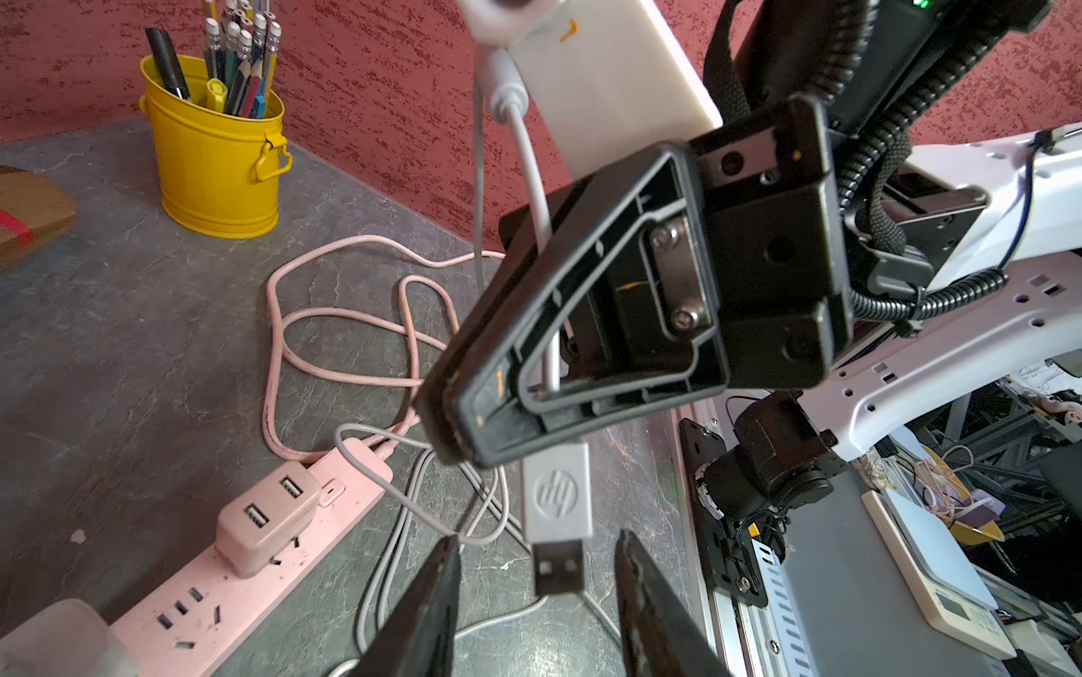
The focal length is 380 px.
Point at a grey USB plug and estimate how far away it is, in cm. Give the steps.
Location: (555, 498)
Endpoints: (523, 520), (592, 516)
Span in the image = sqrt((592 - 523)^2 + (520 - 516)^2) = 69 px
True span ≈ 1.5 cm
Depth = focal length * true span / span in the image = 380 * 1.5 / 69 = 8.3 cm
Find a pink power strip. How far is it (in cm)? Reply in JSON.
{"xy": [234, 592], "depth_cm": 19.5}
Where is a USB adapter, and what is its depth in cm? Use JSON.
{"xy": [267, 515], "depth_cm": 18.5}
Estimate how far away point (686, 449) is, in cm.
48.0
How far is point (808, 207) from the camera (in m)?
0.092
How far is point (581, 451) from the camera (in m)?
0.086
